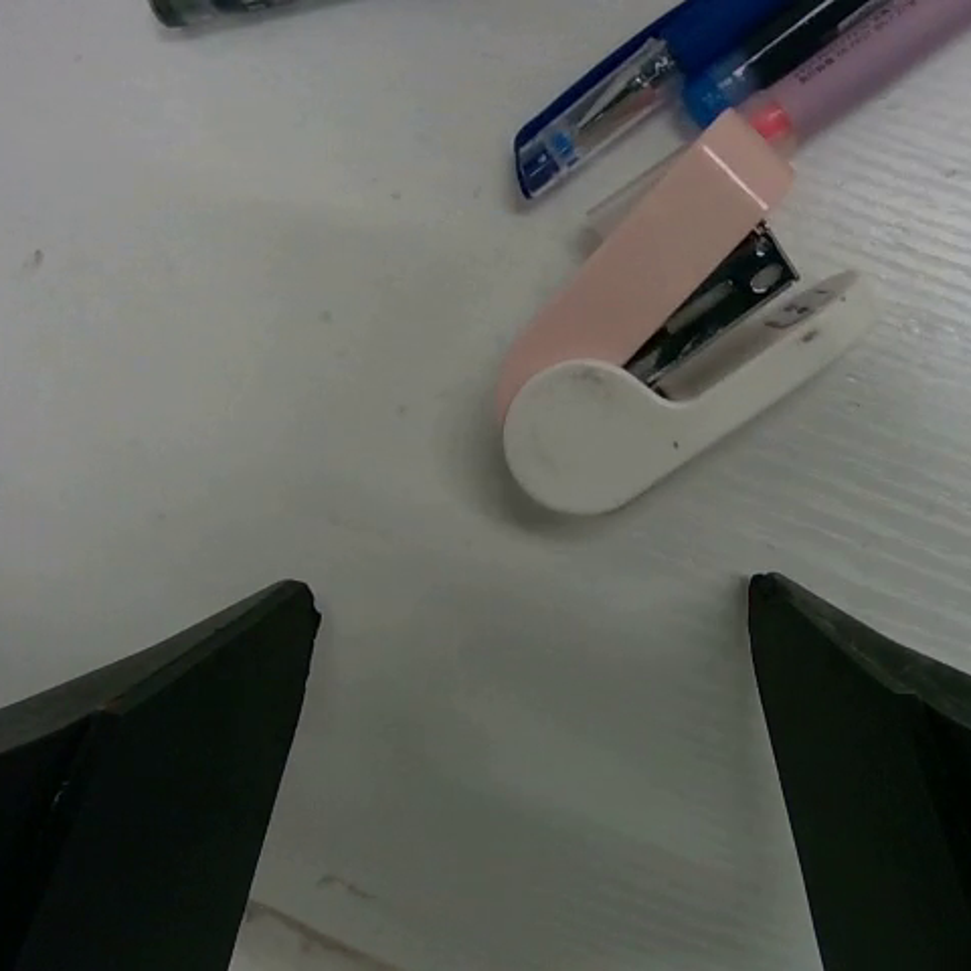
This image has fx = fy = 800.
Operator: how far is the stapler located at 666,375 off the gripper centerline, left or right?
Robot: right by 2.3 cm
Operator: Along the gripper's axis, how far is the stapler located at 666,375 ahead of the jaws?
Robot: 2.0 cm
